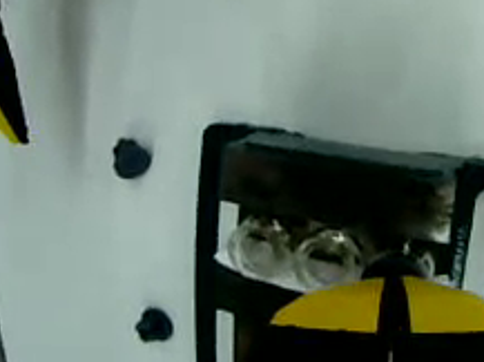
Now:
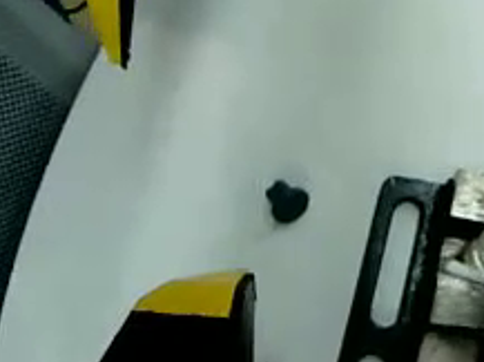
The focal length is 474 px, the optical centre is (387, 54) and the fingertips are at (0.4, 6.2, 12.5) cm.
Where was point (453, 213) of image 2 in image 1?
[223, 196]
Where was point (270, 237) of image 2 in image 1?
[128, 190]
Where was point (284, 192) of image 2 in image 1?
[129, 149]
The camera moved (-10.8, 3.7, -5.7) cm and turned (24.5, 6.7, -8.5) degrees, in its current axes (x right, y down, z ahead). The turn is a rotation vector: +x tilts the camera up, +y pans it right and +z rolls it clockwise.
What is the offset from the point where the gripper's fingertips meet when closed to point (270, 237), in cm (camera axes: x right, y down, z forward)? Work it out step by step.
In image 1: (128, 190)
Lens distortion: too large to triangulate
Estimated depth ≈ 20.1 cm
Right of the camera ≈ -5.4 cm
Down from the camera ≈ 8.4 cm
From the fingertips = (right, down, depth) − fingertips = (-5.4, 8.4, 20.1) − (0.4, 6.2, 12.5) = (-5.8, 2.2, 7.6) cm
If I closed now, would that point be between the fingertips? no
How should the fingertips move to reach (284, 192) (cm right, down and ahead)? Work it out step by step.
In image 1: (129, 149)
Lens distortion: too large to triangulate
Estimated depth ≈ 20.1 cm
Right of the camera ≈ -4.6 cm
Down from the camera ≈ 6.1 cm
From the fingertips = (right, down, depth) − fingertips = (-4.6, 6.1, 20.1) − (0.4, 6.2, 12.5) = (-5.0, -0.1, 7.6) cm
If I closed now, would that point be between the fingertips? no
